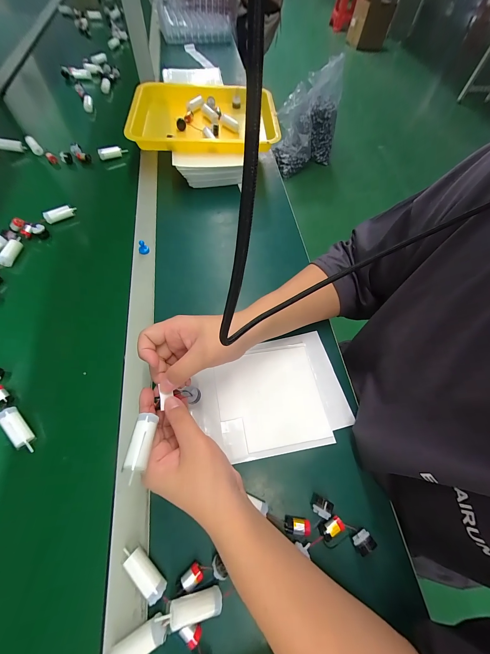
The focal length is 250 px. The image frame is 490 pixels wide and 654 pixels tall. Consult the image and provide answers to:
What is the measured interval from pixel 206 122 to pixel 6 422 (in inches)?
28.94

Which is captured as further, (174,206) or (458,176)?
(174,206)

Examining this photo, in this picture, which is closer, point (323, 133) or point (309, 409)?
point (309, 409)

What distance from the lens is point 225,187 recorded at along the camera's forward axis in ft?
1.913

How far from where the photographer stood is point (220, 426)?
33.4 cm

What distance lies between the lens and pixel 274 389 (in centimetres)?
36.9

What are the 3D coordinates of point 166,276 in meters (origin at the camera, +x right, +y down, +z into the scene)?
(-0.147, -0.095, 0.461)

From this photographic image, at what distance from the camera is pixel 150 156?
548 millimetres

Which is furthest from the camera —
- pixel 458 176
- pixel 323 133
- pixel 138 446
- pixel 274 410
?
pixel 323 133

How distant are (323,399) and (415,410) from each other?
125 mm

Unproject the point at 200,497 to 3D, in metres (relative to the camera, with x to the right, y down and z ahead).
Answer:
(-0.039, 0.151, 0.219)

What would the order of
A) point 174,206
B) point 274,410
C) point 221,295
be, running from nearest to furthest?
point 274,410, point 221,295, point 174,206

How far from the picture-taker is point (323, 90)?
1.781 metres

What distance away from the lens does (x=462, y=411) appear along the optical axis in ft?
0.707

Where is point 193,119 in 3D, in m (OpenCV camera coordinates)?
(-0.125, -0.500, 0.594)

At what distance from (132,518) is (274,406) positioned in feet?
0.711

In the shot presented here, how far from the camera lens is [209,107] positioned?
600 millimetres

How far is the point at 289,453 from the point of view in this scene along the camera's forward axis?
328 millimetres

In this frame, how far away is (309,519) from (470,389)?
0.743 feet

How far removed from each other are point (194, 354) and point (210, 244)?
29.1 cm

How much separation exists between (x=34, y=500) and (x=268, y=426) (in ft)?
1.082

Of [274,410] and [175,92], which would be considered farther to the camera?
[175,92]

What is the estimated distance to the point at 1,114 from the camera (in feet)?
2.532
